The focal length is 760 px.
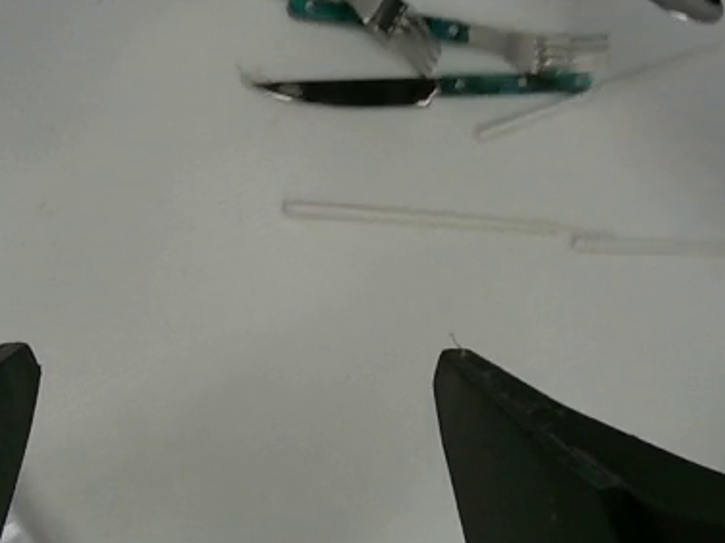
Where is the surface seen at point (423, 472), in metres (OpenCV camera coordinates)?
(0.034, 0.117, 0.443)

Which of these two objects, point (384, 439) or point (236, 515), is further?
point (384, 439)

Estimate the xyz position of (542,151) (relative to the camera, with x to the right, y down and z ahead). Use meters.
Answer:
(0.114, -0.077, 0.500)

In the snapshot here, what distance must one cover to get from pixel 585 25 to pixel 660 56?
0.221 ft

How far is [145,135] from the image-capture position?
14.93 inches

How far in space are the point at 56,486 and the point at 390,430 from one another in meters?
0.185

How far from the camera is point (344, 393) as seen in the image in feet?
1.388

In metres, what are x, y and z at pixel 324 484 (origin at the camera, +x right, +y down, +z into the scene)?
(-0.021, 0.117, 0.414)

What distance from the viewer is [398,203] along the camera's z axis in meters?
0.448

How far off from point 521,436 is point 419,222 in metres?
0.351

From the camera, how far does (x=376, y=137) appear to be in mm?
443

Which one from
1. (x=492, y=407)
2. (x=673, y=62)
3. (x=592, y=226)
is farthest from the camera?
(x=673, y=62)

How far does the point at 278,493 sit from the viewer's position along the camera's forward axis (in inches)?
15.79

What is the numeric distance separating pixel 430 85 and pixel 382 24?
48 millimetres

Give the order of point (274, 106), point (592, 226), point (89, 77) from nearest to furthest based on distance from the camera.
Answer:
1. point (89, 77)
2. point (274, 106)
3. point (592, 226)

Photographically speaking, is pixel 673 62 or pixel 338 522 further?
pixel 673 62

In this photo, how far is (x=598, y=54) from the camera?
528 mm

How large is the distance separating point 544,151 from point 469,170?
0.061 metres

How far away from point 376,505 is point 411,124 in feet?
0.729

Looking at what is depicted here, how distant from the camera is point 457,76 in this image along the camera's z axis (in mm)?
468

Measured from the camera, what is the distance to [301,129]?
421mm

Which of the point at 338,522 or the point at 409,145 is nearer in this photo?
the point at 338,522

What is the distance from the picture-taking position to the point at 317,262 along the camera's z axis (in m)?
0.421
